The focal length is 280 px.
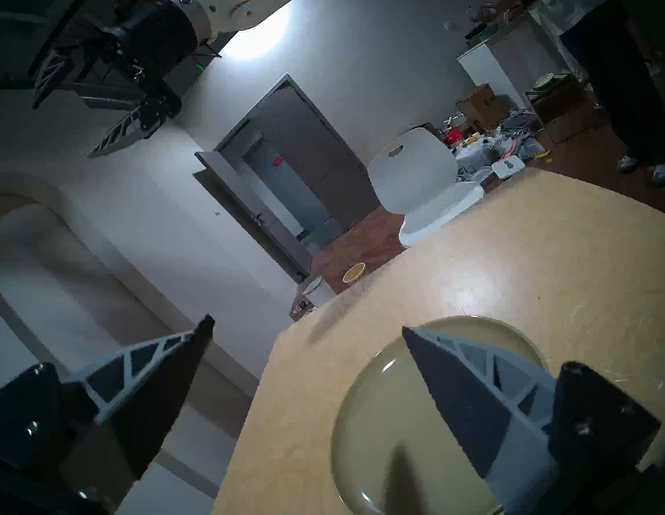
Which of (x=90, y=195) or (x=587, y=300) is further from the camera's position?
(x=90, y=195)

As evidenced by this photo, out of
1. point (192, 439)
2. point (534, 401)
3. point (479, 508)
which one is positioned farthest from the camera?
point (192, 439)

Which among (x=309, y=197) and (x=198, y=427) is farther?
(x=309, y=197)

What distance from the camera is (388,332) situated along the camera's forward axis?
0.380 metres

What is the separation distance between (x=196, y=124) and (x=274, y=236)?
195.4cm

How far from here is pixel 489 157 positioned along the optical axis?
230.8cm

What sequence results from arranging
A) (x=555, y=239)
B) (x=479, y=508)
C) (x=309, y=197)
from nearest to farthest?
(x=479, y=508) < (x=555, y=239) < (x=309, y=197)

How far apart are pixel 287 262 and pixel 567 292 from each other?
11.873ft

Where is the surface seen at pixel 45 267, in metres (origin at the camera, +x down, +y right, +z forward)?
(0.060, -1.567, 1.229)

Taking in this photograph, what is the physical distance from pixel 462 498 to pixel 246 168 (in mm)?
5956

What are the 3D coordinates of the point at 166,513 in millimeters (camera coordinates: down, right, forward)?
(1051, -658, 885)

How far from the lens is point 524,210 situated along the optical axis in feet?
1.229

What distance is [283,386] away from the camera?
0.446 meters

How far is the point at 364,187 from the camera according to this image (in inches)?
148.02

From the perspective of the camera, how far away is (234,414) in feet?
5.659

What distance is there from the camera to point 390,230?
2842 millimetres

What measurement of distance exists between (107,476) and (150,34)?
1.135 ft

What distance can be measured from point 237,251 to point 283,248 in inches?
27.11

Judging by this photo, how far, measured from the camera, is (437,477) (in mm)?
187

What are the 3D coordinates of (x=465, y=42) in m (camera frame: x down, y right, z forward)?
(-2.607, 1.651, 3.039)

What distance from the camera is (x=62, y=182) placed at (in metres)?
1.404

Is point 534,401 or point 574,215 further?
point 574,215

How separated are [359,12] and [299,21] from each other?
72.9 centimetres
